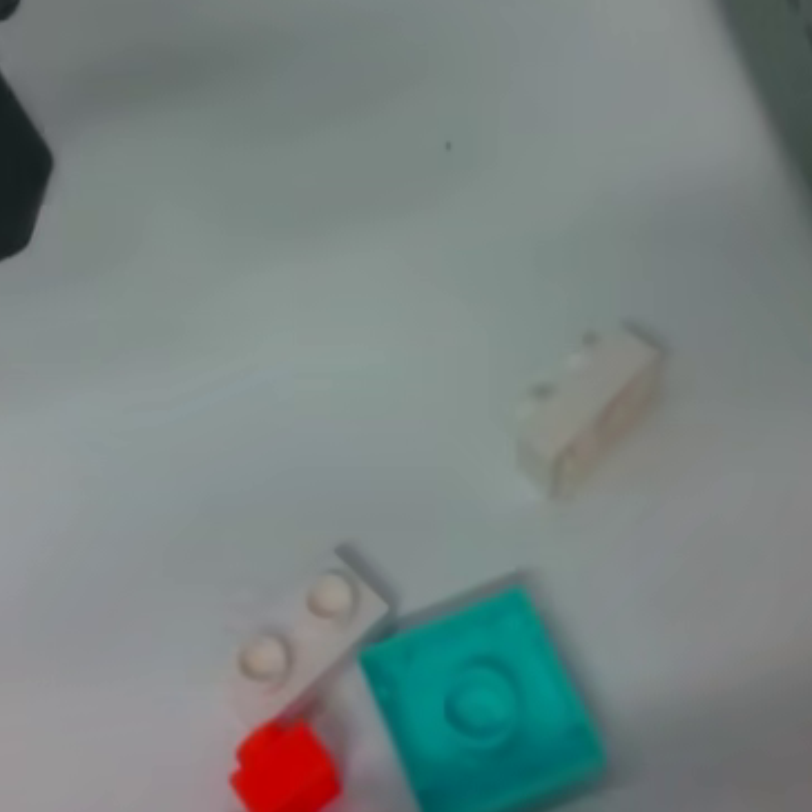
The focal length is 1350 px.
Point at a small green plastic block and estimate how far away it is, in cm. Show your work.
Location: (480, 703)
Edge pixels: (399, 750), (570, 680)
Span in pixels = √((570 − 399)² + (750 − 680)²) = 185 px
Real span ≈ 3.1 cm
Distance = focal length × real span ÷ span in pixels = 1350 × 3.1 ÷ 185 = 22.6 cm
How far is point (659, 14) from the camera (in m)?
0.319
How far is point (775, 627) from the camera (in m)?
0.240
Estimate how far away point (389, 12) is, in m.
0.330
